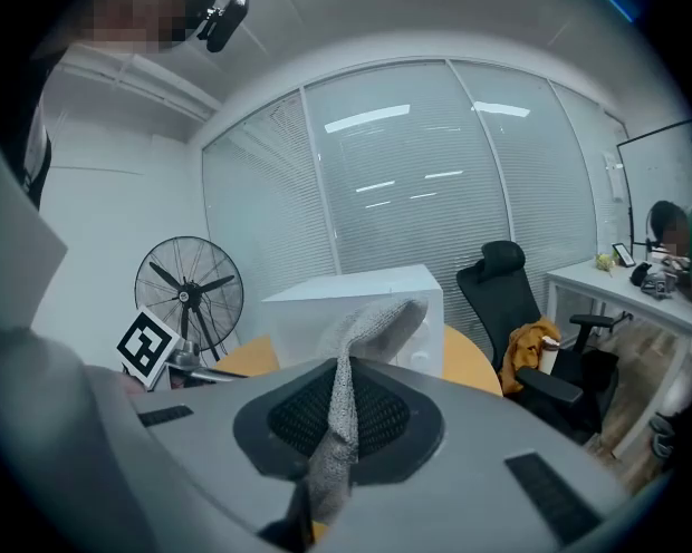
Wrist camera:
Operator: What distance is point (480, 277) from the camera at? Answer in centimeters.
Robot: ~69.9 cm
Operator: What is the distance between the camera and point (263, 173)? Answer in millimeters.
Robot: ~1009 mm
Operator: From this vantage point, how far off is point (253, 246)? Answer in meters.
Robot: ~1.124 m
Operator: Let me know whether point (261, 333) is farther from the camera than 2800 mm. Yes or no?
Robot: No
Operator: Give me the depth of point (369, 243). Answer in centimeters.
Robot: ~96.2 cm
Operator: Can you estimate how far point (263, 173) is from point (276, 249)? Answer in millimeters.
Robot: ~560 mm
